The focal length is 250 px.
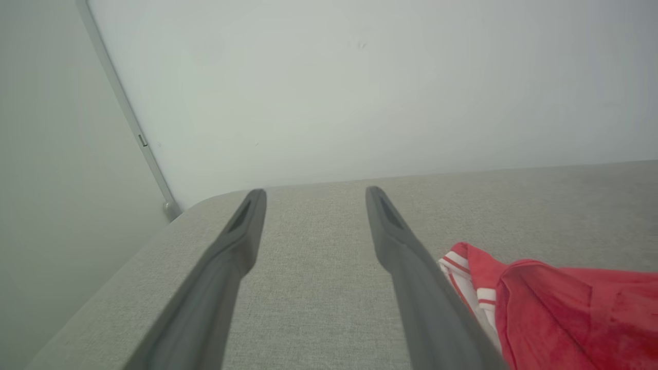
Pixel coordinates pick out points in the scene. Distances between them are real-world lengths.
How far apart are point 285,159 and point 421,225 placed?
477mm

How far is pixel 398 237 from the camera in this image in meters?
0.079

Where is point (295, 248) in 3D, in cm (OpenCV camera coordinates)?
(-4.5, 9.6, 33.6)

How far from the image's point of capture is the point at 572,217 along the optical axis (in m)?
0.306

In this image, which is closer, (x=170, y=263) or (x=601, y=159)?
(x=170, y=263)

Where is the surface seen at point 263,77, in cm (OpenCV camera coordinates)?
(-16.5, -25.0, 63.3)

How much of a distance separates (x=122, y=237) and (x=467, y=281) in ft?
2.719

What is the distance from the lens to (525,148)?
617 millimetres

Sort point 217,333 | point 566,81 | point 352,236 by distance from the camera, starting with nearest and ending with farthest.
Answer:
point 217,333
point 352,236
point 566,81

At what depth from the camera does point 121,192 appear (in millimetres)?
676

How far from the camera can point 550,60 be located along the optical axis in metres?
0.528

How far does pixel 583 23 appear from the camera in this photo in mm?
489

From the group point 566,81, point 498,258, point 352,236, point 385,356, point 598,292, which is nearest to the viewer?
point 598,292

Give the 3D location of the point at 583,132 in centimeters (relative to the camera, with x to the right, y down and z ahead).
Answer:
(61.5, -10.6, 58.0)

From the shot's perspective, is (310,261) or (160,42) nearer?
(310,261)

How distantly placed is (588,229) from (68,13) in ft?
3.474

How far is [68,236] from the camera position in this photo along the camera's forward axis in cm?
54.2

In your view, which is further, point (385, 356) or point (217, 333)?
point (385, 356)

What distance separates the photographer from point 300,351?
0.217m

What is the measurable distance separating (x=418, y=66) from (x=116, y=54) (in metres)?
0.785

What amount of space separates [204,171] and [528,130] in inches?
35.52

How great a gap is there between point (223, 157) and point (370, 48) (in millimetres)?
508

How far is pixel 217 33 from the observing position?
1.968 feet
